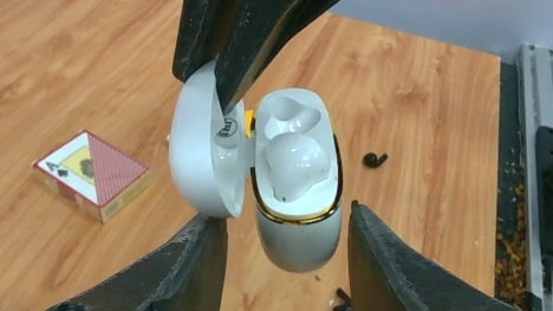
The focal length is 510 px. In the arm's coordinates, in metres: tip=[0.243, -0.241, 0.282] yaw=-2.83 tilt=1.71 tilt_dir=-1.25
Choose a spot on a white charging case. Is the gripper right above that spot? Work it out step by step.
White charging case: at (271, 142)
Where the gripper would land: (288, 212)
Offset right in the picture ≈ -0.006 m
Offset up in the picture ≈ 0.001 m
Picture right, in the arm's axes = (cos(yaw), sin(yaw)) = (cos(-2.83), sin(-2.83)) = (-0.952, -0.307)
Picture up, in the arm's axes = (-sin(yaw), cos(yaw)) = (0.307, -0.952)
Move = offset right * picture right + offset up * picture up = -0.006 * (-0.952, -0.307) + 0.001 * (0.307, -0.952) = (0.006, 0.001) m
Target = tip + move = (0.243, -0.241) + (0.006, 0.001) = (0.249, -0.240) m
Distance to move = sqrt(0.006^2 + 0.001^2) = 0.006 m
Lined up (within 0.02 m)? 0.006 < 0.02, so yes
